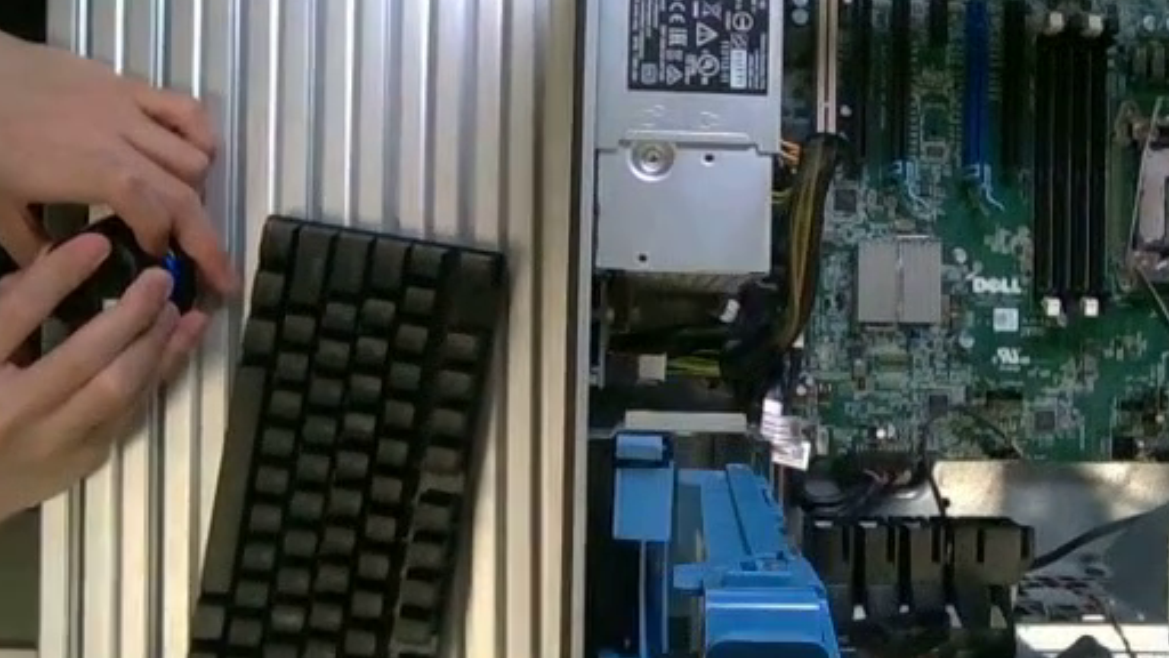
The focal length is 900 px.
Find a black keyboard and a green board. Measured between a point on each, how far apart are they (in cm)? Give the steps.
Black keyboard: pixel (339, 528), depth: about 44.2 cm
Green board: pixel (1140, 380), depth: about 48.1 cm
Offset across the image: about 42.2 cm
Depth offset = 48.1 - 44.2 = 3.9 cm
Straight-line distance = sqrt(offset across the image^2 + depth offset^2) = sqrt(42.2^2 + 3.9^2) = 42.4 cm
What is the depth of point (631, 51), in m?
0.320
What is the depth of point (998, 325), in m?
0.476
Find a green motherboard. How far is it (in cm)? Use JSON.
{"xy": [1081, 245], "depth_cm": 47.7}
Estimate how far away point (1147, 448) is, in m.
0.482
